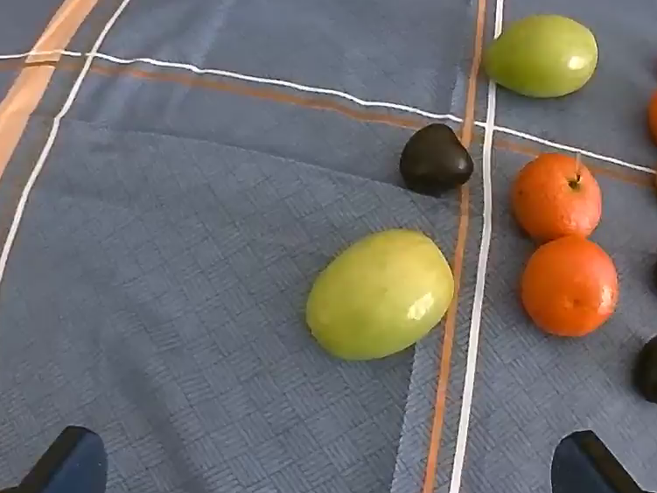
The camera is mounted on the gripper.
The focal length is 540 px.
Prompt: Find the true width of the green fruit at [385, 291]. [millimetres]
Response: Around 48 mm, I'd say.

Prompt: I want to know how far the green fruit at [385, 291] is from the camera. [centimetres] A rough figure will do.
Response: I'd estimate 16 cm.

